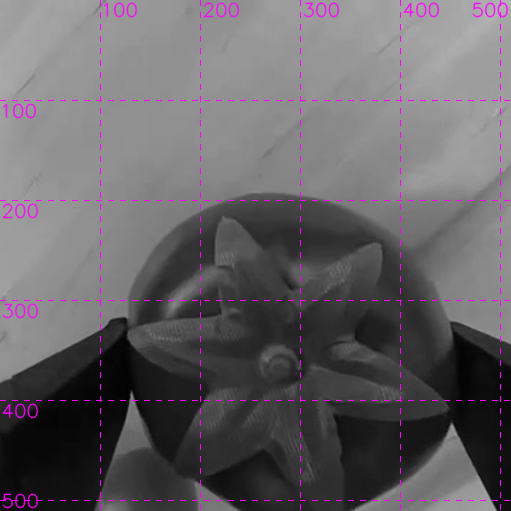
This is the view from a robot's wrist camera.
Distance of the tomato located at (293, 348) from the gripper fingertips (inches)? 1.4
